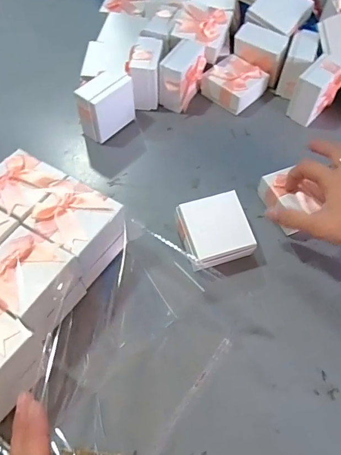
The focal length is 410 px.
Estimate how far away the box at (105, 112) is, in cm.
54.6
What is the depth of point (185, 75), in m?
0.56
